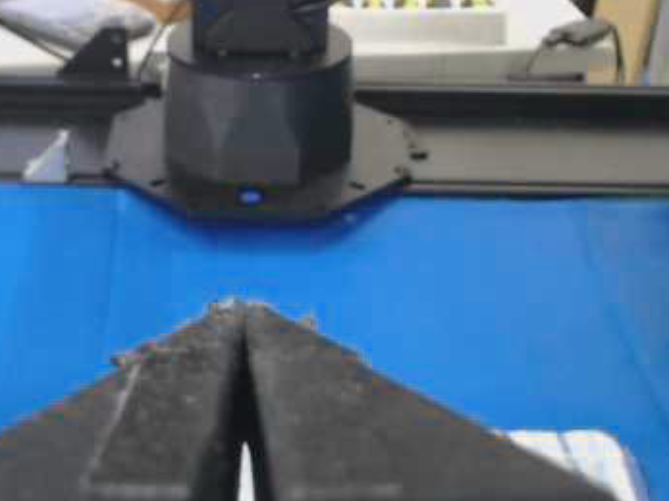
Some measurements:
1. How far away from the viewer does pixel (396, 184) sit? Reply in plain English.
Its depth is about 80.7 cm.
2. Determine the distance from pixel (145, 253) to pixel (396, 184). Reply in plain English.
Roughly 17.0 cm.
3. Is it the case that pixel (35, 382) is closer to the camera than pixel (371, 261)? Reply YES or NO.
YES
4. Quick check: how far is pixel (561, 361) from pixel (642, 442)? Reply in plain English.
About 6.9 cm, straight-line.
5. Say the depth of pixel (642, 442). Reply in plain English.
Depth: 61.8 cm.
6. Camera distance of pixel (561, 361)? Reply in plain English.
Roughly 67.1 cm from the viewpoint.
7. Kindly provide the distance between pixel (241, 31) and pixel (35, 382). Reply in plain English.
About 22.9 cm apart.
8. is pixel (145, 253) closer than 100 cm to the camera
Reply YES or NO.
YES
